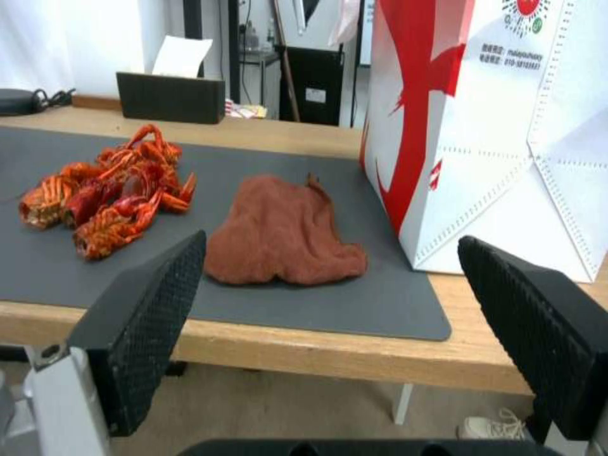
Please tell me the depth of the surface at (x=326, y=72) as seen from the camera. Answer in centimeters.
Approximately 274.9 centimeters.
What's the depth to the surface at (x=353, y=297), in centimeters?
Approximately 28.6 centimeters.
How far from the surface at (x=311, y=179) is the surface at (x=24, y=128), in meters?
Approximately 0.601 meters.
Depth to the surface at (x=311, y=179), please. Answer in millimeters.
Approximately 467 millimeters.
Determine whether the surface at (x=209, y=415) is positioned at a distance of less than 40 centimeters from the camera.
No.
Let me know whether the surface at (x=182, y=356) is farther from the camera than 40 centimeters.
No.
